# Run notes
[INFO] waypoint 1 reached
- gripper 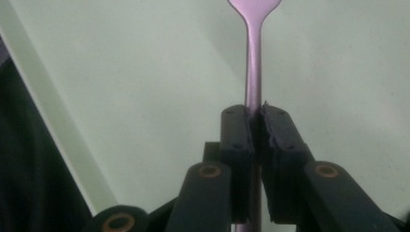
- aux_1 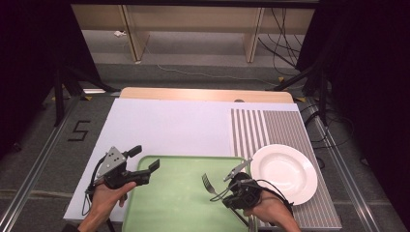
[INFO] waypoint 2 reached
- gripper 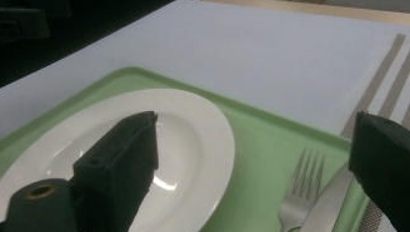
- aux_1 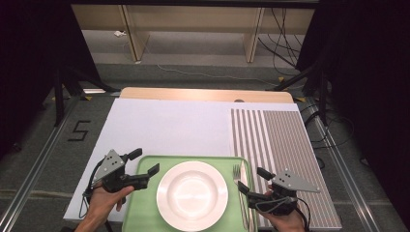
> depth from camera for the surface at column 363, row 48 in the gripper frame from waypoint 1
12.9 centimeters
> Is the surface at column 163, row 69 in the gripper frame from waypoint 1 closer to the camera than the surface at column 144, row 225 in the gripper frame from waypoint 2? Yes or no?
yes
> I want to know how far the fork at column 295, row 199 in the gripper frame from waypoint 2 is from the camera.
21.4 centimeters
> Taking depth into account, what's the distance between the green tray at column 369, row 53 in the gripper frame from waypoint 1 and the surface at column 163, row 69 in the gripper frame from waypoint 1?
11.3 centimeters
